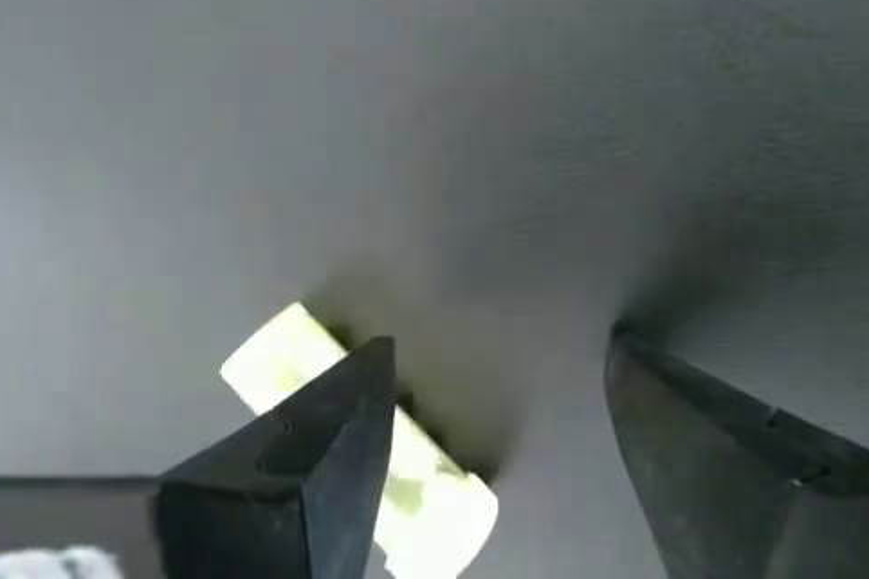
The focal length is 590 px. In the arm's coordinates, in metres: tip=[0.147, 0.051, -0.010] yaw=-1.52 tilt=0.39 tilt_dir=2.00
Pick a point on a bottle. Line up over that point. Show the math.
Bottle: at (278, 363)
Where the gripper would land: (509, 338)
Offset right in the image: about -0.042 m
Offset up in the image: about -0.005 m
Image right, in the arm's axes = (cos(yaw), sin(yaw)) = (cos(-1.52), sin(-1.52)) = (0.051, -0.999)
Image up, in the arm's axes = (-sin(yaw), cos(yaw)) = (0.999, 0.051)
Move = offset right * image right + offset up * image up = -0.042 * (0.051, -0.999) + (-0.005) * (0.999, 0.051) = (-0.007, 0.042) m
Target = tip + move = (0.147, 0.051) + (-0.007, 0.042) = (0.140, 0.093) m
Length of the move = sqrt((-0.007)^2 + 0.042^2) = 0.043 m
Lined up before the move (within 0.02 m)? 0.043 >= 0.02, so no
